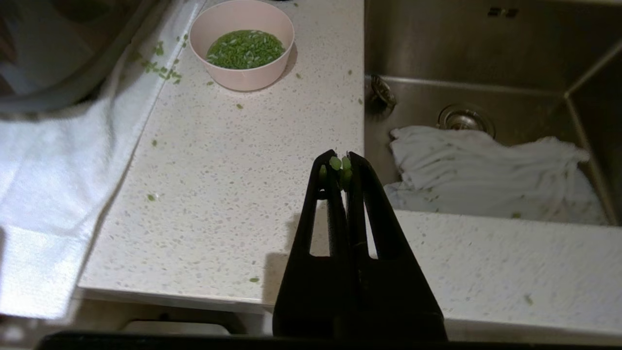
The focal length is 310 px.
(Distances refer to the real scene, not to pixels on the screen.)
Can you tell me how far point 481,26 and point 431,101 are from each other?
6.45 inches

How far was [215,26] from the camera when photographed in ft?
1.271

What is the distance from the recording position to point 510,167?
592mm

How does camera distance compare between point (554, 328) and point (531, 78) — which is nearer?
point (554, 328)

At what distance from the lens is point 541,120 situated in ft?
2.165

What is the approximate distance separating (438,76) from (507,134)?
0.188 meters

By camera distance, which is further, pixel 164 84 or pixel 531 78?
pixel 531 78

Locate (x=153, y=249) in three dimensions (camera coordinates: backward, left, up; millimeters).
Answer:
(-307, 159, -73)

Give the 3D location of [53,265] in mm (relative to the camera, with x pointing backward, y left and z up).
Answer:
(-297, 251, -87)

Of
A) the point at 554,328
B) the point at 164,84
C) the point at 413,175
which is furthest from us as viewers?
the point at 413,175

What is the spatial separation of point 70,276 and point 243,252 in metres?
0.165

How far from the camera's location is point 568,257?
0.989ft

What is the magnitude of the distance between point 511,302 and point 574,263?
8.0 centimetres

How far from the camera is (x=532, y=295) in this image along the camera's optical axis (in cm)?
28.5

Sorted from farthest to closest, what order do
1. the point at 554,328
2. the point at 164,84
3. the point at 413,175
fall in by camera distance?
the point at 413,175 → the point at 164,84 → the point at 554,328

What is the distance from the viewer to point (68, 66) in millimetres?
328

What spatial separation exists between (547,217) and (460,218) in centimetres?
39.3

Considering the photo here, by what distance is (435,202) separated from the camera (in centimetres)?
55.1

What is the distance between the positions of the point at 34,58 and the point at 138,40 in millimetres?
130

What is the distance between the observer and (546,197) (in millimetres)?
590

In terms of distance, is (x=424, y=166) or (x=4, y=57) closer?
(x=4, y=57)

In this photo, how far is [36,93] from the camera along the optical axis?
306 mm

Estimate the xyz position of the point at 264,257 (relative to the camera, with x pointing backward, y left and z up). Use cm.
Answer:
(-30.5, 4.8, -8.0)
